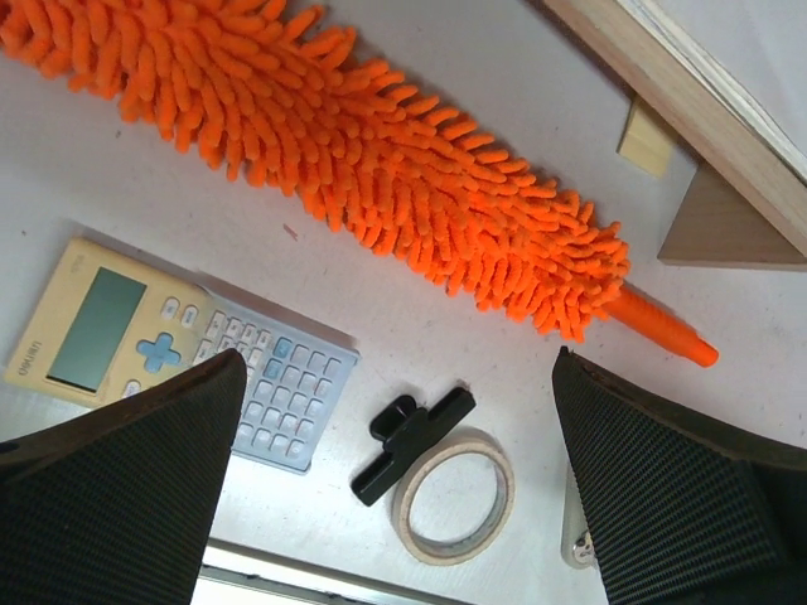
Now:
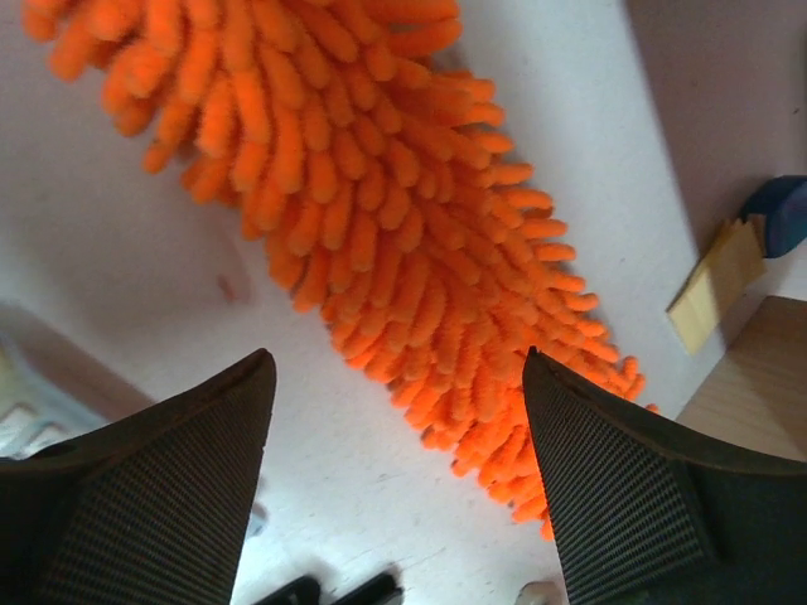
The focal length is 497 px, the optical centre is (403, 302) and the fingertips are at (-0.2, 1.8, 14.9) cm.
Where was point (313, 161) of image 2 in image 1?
[301, 143]
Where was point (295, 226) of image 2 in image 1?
[307, 179]
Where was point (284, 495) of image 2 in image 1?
[369, 346]
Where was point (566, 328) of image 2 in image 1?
[502, 184]
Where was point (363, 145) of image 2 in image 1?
[324, 125]
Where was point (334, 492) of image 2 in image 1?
[400, 338]
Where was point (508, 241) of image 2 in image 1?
[433, 144]
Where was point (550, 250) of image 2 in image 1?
[470, 141]
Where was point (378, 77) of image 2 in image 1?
[317, 88]
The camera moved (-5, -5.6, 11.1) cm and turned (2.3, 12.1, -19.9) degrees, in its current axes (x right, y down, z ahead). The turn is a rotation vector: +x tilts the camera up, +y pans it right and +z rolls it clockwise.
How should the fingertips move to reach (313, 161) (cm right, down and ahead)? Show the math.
In image 1: (301, 143)
Lens distortion: small
Corrected for the turn = (301, 143) rotated by (-2.3, -12.1, 19.9) degrees = (251, 112)
Parallax in x = 251 - 313 = -62 px
Pixels from centre = 251 - 403 = -152 px
Depth = (focal length * move right - pixels from centre * move ahead) / parallax = (497 * (-5) - (-152) * 11.1) / (-62) = (-2485 - (-1687.2)) / (-62) = -797.8 / (-62) = 12.9 cm
Right of the camera = (x - centre x) * depth / focal length = (313 - 403) * 12.9 / 497 = -2.3 cm
Down from the camera = (y - centre y) * depth / focal length = (161 - 302) * 12.9 / 497 = -3.7 cm
From the fingertips = (right, down, depth) - fingertips = (-2.3, -3.7, 12.9) - (-0.2, 1.8, 14.9) = (-2.1, -5.5, -2.0) cm
Between the fingers? no
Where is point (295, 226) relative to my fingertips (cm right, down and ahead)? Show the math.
In image 1: (307, 179)
Lens distortion: small
Corrected for the turn = (307, 179) rotated by (-2.3, -12.1, 19.9) degrees = (244, 148)
Parallax in y = 148 - 226 = -78 px
Pixels from centre = 148 - 302 = -154 px
Depth = (focal length * move down - pixels from centre * move ahead) / parallax = (497 * (-5.6) - (-154) * 11.1) / (-78) = (-2783.2 - (-1709.4)) / (-78) = -1073.8 / (-78) = 13.8 cm
Right of the camera = (x - centre x) * depth / focal length = (295 - 403) * 13.8 / 497 = -3.0 cm
Down from the camera = (y - centre y) * depth / focal length = (226 - 302) * 13.8 / 497 = -2.1 cm
From the fingertips = (right, down, depth) - fingertips = (-3.0, -2.1, 13.8) - (-0.2, 1.8, 14.9) = (-2.8, -3.9, -1.1) cm
Between the fingers? no
